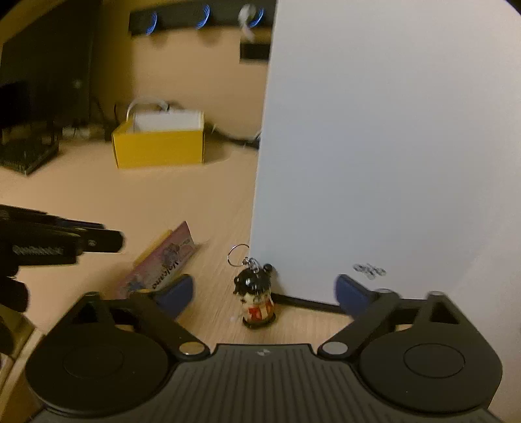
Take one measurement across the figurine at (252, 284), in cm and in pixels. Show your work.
True size ≈ 3.0 cm
Endpoints: (234, 288), (270, 282)
Size in the image = √((270 − 234)² + (288 − 282)²) = 36 px
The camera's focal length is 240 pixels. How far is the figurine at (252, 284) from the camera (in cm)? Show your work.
Depth = focal length × true size ÷ size in the image = 240 × 3.0 ÷ 36 = 20.0 cm
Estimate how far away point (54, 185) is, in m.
0.38
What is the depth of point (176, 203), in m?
0.36
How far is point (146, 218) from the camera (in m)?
0.33
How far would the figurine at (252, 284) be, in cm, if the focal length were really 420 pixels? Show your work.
Depth = focal length × true size ÷ size in the image = 420 × 3.0 ÷ 36 = 35.0 cm
